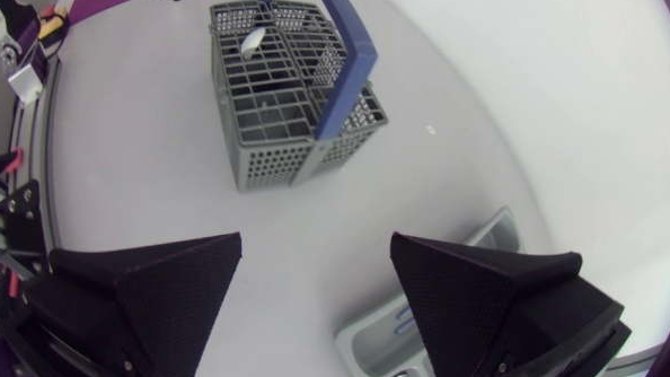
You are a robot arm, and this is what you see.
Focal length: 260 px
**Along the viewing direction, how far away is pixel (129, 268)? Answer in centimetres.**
Approximately 4.0 centimetres.

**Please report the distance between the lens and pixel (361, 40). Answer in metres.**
It's 0.138 metres away.

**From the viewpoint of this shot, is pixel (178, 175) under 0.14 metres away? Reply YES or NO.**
NO

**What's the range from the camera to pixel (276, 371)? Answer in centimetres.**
23.0 centimetres from the camera.

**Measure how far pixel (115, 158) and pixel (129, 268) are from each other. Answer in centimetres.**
I'd say 31.1 centimetres.

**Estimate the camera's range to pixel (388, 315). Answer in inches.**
I'd estimate 11.8 inches.

